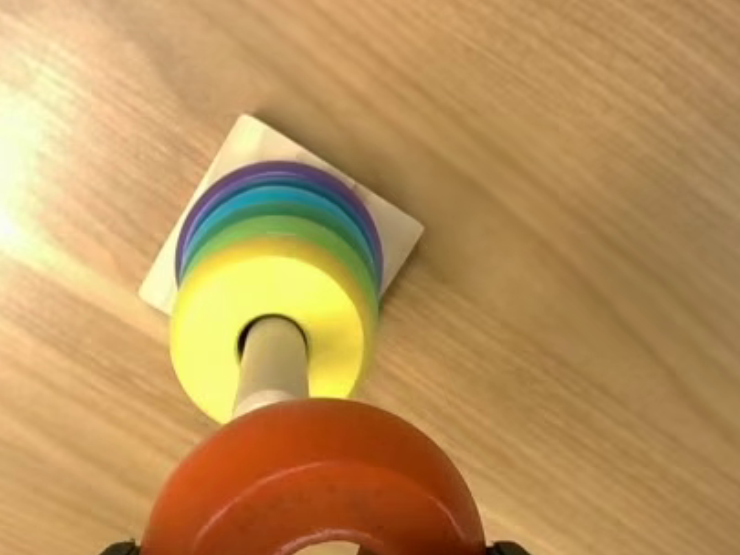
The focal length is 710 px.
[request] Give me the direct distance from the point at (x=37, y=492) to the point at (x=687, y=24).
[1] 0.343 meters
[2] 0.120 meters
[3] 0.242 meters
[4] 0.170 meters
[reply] 1
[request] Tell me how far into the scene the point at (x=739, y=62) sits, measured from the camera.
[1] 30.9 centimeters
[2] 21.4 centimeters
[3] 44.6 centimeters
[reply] 1
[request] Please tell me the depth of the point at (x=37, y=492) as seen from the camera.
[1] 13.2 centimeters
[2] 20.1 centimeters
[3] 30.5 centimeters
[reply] 3
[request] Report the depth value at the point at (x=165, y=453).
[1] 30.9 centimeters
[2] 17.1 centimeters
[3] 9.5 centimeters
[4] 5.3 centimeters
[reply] 1
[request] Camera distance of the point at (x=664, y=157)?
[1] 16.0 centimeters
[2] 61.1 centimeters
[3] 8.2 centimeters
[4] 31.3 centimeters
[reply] 4
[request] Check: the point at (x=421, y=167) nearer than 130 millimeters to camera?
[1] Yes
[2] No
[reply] 2
